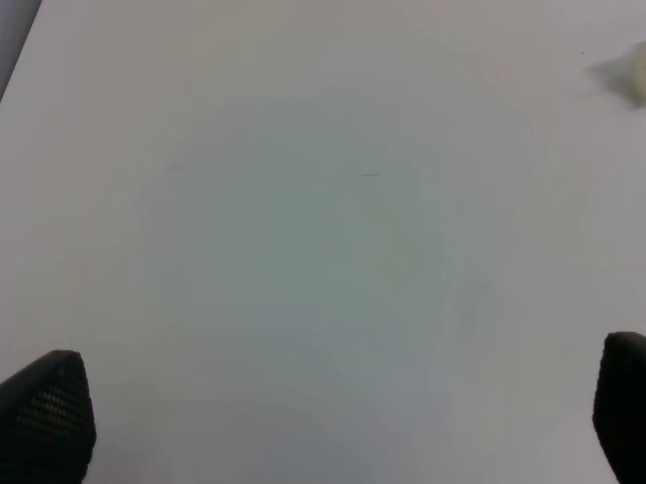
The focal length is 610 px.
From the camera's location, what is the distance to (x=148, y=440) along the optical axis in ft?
1.147

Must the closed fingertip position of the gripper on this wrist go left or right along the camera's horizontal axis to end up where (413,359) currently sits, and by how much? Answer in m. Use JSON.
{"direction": "right", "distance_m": 0.050}

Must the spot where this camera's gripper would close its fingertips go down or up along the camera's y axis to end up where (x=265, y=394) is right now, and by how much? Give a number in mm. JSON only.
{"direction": "down", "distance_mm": 62}

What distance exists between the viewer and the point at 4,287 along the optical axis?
400mm

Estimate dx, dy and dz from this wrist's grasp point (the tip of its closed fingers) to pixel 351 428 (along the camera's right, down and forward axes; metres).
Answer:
(0.011, 0.079, 0.236)

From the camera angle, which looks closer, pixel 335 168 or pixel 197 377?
pixel 197 377

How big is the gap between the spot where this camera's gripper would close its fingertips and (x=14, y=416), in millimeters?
57

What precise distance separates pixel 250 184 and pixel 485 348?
200mm

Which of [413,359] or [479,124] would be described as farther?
[479,124]

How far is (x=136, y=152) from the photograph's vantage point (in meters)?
0.464

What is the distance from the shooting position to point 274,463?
0.344 m

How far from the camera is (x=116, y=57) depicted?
51.9cm

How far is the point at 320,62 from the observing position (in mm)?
523

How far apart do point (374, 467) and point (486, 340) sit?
106 mm

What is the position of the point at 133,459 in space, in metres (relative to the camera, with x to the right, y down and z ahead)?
(-0.106, 0.120, 0.344)

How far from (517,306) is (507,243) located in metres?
0.048

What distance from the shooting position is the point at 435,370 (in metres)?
0.376

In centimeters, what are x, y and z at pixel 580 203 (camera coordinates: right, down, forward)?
(18.3, -2.9, 44.7)

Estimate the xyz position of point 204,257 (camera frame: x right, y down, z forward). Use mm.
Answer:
(-82, 10, 416)

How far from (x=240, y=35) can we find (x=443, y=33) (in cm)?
17.8

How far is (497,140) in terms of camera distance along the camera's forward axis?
1.568 feet

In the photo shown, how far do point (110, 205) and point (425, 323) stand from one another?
233mm

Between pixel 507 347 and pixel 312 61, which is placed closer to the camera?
pixel 507 347

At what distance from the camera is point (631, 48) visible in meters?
0.540

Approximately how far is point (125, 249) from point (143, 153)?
0.278 feet
